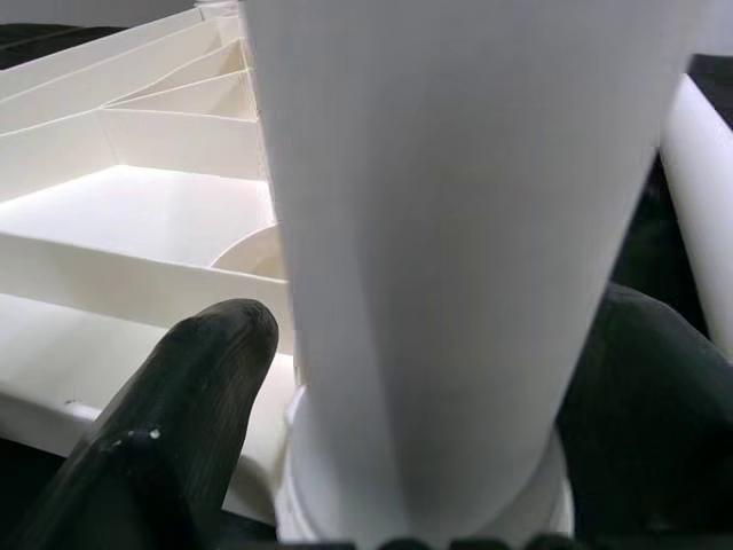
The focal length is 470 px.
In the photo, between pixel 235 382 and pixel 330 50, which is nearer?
pixel 330 50

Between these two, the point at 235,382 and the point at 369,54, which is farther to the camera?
the point at 235,382

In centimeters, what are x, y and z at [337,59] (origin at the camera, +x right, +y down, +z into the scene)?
(-0.3, -2.2, 4.7)

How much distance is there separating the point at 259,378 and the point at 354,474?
0.078ft

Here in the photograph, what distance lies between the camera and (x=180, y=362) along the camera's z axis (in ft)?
0.215

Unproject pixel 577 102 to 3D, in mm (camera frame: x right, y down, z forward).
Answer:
(21, -17, 47)

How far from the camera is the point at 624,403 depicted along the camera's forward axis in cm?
6.6

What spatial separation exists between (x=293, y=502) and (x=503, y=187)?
64 mm

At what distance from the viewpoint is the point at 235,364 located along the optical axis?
7.3cm

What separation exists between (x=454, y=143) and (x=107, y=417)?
56mm

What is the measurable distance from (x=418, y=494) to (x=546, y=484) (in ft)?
0.073

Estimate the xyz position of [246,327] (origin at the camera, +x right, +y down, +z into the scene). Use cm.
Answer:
(-2.1, 1.0, 8.0)

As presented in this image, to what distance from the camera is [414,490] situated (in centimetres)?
6.6

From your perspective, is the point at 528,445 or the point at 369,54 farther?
the point at 528,445

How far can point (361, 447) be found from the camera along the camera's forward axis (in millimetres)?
69

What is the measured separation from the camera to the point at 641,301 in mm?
71

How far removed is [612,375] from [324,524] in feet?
0.166

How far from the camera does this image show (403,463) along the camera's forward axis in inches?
2.50

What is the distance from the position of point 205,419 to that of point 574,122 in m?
0.059

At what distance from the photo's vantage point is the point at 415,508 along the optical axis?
6.8 cm

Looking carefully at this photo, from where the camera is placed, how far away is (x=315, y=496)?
0.254ft
